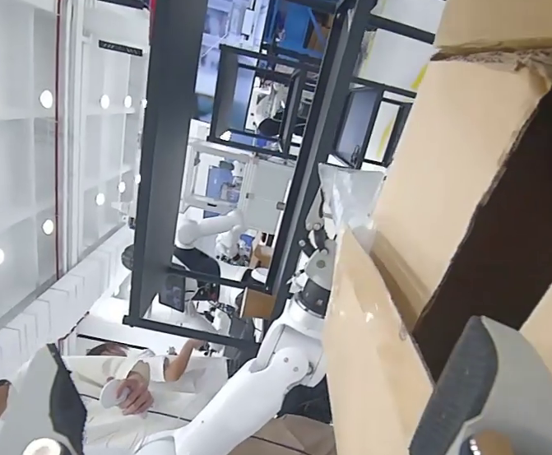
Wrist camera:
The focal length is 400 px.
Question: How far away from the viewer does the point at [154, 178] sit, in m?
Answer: 0.853 m

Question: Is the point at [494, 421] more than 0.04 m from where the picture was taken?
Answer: Yes

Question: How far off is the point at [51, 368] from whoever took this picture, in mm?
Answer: 97 mm

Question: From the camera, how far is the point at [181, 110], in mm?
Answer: 994 mm

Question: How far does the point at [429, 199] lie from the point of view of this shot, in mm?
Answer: 232 mm

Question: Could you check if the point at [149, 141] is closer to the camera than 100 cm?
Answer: Yes

